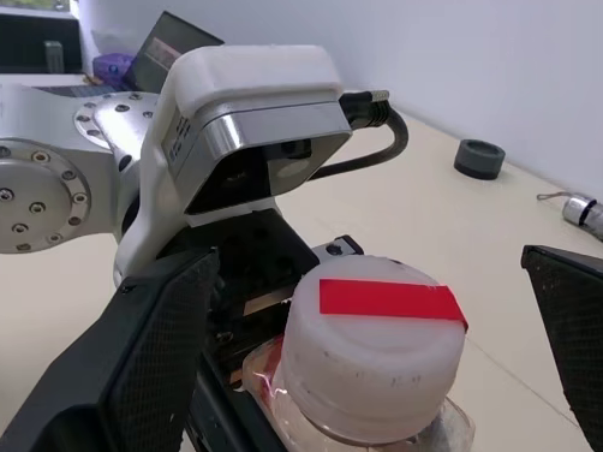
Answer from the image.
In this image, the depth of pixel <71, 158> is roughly 193mm.
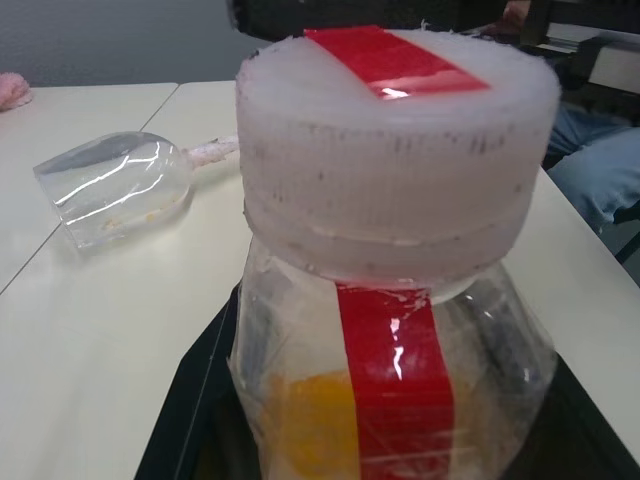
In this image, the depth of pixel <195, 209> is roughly 314mm.
